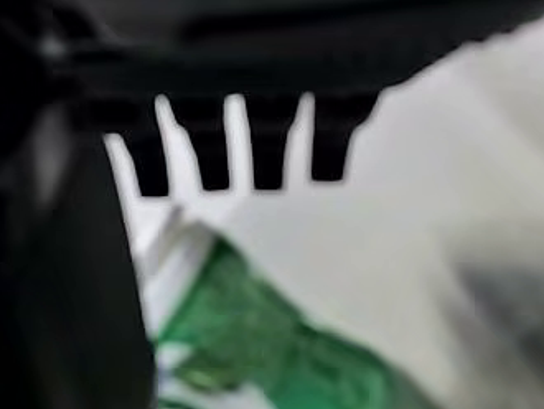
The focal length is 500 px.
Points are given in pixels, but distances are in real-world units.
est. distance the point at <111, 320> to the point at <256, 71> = 4.1 cm
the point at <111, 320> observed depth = 7.3 cm
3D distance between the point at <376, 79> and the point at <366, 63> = 0.7 cm
